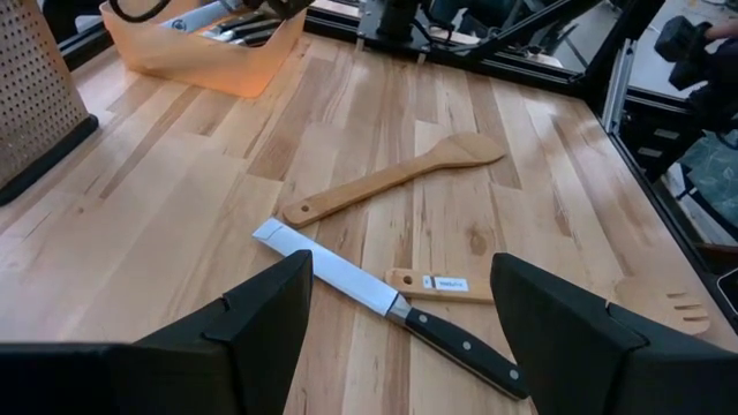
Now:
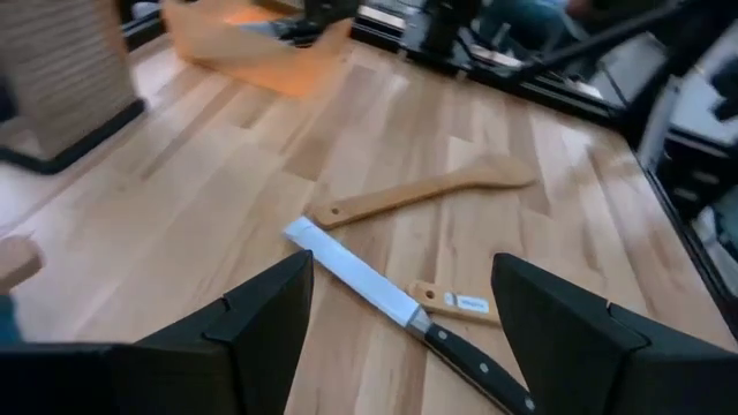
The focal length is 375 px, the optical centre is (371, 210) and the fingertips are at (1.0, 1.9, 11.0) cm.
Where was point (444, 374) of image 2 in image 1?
[428, 356]
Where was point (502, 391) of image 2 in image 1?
[486, 366]
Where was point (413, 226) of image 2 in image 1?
[385, 214]
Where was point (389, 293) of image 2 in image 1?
[368, 285]
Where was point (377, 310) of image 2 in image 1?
[357, 302]
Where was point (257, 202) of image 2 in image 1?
[224, 209]
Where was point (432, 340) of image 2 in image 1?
[414, 325]
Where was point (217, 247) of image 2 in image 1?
[187, 258]
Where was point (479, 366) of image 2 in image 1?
[461, 344]
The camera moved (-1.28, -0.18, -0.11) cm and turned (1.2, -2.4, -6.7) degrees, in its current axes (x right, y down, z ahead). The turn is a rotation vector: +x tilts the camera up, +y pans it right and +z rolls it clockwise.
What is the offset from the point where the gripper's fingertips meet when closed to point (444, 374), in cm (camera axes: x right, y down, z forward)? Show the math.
In image 1: (428, 356)
Lens distortion: small
Without the rotation = (428, 356) rotated by (-1.2, 2.4, 6.7) degrees = (426, 373)
Shift in x = 426 - 444 = -18 px
Pixels from centre = 426 - 371 = 55 px
Depth = (focal length * move right - pixels from centre * move ahead) / shift = (375 * (-1.28) - 55 * (-0.11)) / (-18) = (-480 - (-6.05)) / (-18) = -473.95 / (-18) = 26.3 cm
Right of the camera = (x - centre x) * depth / focal length = (444 - 371) * 26.3 / 375 = 5.1 cm
Down from the camera = (y - centre y) * depth / focal length = (374 - 210) * 26.3 / 375 = 11.5 cm
From the fingertips = (right, down, depth) - fingertips = (5.1, 11.5, 26.3) - (1.0, 1.9, 11.0) = (4.1, 9.6, 15.3) cm
Between the fingers? no
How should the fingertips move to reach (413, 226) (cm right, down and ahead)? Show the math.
In image 1: (385, 214)
Lens distortion: small
Without the rotation = (385, 214) rotated by (-1.2, 2.4, 6.7) degrees = (400, 224)
Shift in x = 400 - 413 = -13 px
Pixels from centre = 400 - 371 = 29 px
Depth = (focal length * move right - pixels from centre * move ahead) / shift = (375 * (-1.28) - 29 * (-0.11)) / (-13) = (-480 - (-3.19)) / (-13) = -476.81 / (-13) = 36.7 cm
Right of the camera = (x - centre x) * depth / focal length = (413 - 371) * 36.7 / 375 = 4.1 cm
Down from the camera = (y - centre y) * depth / focal length = (226 - 210) * 36.7 / 375 = 1.6 cm
From the fingertips = (right, down, depth) - fingertips = (4.1, 1.6, 36.7) - (1.0, 1.9, 11.0) = (3.1, -0.3, 25.7) cm
Between the fingers? no
